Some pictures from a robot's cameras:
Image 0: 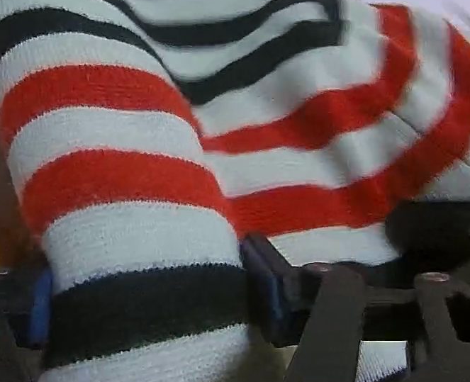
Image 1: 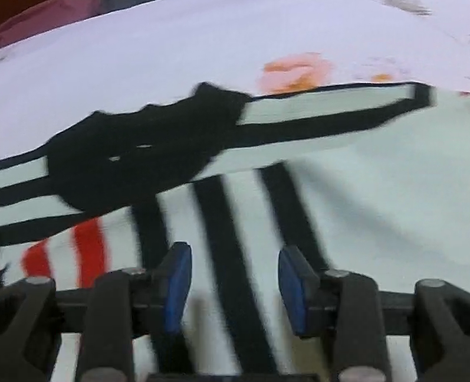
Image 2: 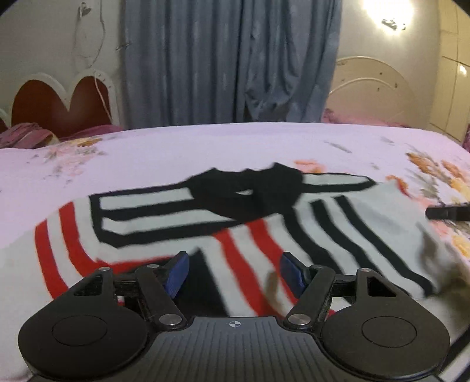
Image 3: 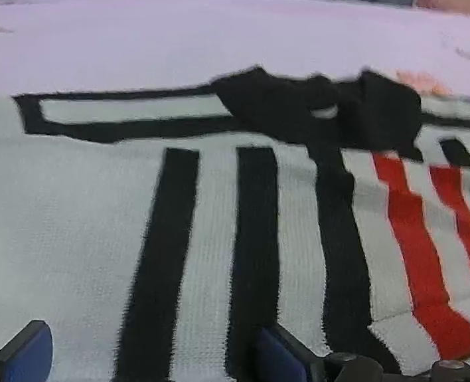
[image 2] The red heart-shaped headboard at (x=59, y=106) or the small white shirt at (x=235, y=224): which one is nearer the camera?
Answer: the small white shirt
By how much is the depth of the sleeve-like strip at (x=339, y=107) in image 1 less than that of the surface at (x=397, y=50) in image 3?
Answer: 18.0 centimeters
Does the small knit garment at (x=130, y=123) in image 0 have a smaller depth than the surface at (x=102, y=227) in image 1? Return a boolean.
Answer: true
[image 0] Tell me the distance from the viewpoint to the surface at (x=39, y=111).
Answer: ~14.7 centimeters
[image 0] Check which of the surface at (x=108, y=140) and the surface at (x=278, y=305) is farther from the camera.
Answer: the surface at (x=108, y=140)
